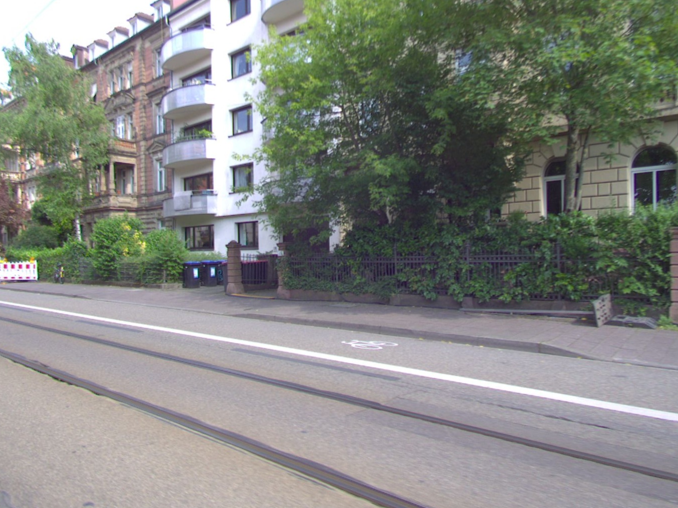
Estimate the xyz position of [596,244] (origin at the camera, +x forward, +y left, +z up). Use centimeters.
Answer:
(944, -482, 18)

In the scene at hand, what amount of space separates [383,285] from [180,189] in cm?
2009

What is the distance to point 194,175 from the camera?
28255 millimetres

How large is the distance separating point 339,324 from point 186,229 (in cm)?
2113

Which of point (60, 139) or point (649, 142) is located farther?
point (60, 139)

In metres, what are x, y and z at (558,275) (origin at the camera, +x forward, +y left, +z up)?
(10.18, -4.44, -0.42)

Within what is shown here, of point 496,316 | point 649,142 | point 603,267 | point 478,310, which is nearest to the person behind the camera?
point 603,267

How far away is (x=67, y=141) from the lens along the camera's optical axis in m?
27.9

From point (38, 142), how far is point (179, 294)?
58.2 ft

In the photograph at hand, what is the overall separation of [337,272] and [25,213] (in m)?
44.1

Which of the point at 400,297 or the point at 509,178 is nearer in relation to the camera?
the point at 509,178

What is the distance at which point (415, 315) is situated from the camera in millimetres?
11143

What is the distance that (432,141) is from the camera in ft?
36.0

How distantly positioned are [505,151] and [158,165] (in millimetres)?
25537

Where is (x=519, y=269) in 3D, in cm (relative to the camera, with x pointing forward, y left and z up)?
(1067, -384, -32)

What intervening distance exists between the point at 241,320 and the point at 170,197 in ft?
67.9

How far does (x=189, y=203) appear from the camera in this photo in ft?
86.8

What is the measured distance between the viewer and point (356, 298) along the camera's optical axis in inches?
531

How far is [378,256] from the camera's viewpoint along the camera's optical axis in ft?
42.7

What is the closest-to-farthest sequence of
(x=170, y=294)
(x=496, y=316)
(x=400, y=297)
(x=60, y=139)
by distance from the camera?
(x=496, y=316) → (x=400, y=297) → (x=170, y=294) → (x=60, y=139)

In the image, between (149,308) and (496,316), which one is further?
(149,308)

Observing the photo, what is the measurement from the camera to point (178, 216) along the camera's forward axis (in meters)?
27.1

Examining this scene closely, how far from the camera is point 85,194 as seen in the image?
101ft
